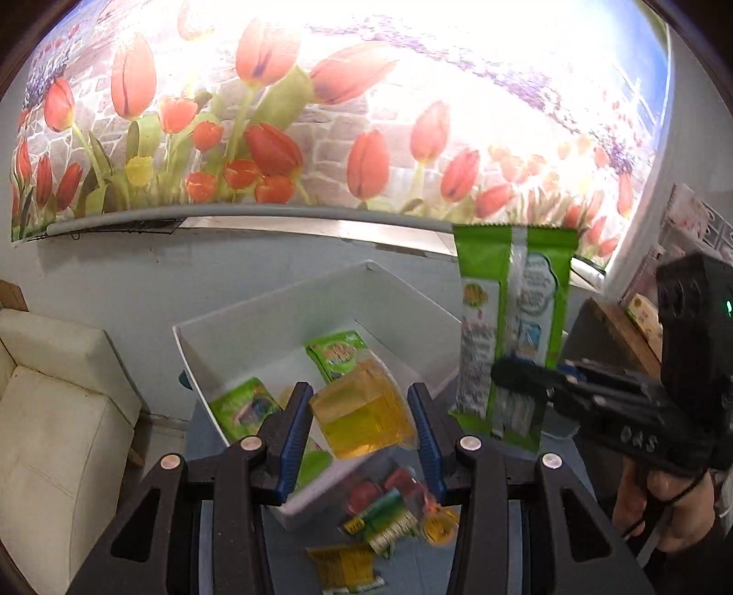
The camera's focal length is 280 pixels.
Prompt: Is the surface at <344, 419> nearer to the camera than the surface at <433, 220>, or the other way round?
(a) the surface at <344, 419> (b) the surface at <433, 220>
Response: a

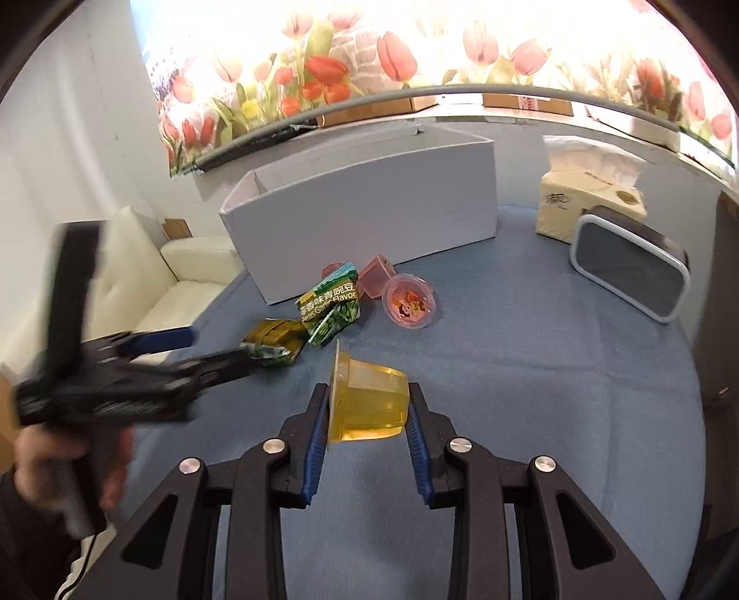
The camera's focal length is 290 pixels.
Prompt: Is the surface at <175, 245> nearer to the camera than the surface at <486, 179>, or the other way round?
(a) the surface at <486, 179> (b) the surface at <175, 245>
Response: a

